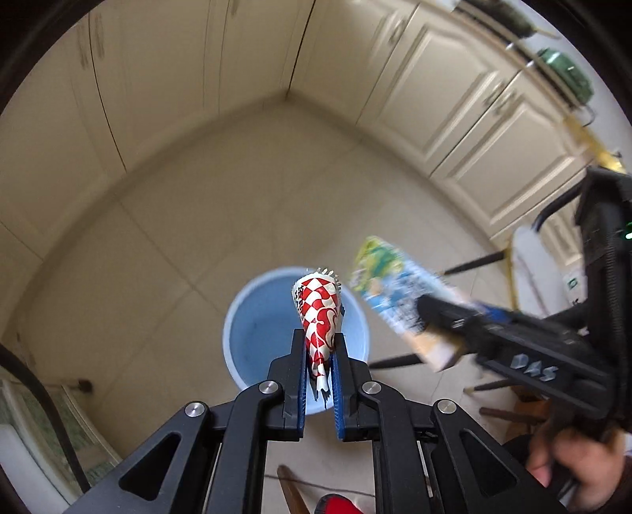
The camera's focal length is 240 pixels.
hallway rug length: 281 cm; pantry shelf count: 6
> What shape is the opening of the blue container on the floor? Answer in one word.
Round
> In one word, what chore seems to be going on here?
Cleaning
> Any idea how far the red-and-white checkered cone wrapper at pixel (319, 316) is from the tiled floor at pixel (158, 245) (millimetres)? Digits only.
773
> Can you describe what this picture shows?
A black gripper holds a crumpled red-and-white wrapper above a light blue bin on a tiled kitchen floor, while a second gripper at the right holds a colourful packet.
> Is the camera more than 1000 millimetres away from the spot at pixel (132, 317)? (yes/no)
No.
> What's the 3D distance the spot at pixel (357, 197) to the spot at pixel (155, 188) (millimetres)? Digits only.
800
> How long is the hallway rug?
281 cm
